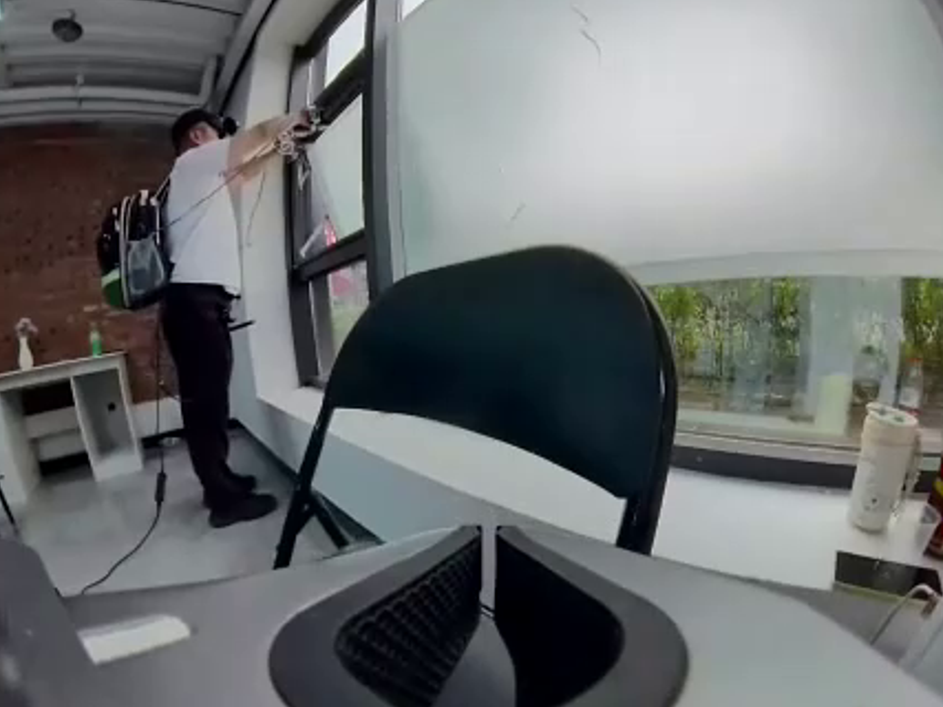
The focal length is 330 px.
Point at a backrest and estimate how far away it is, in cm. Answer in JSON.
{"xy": [539, 350], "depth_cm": 25.3}
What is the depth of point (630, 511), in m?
0.182
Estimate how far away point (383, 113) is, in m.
1.014
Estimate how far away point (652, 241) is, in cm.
63.9
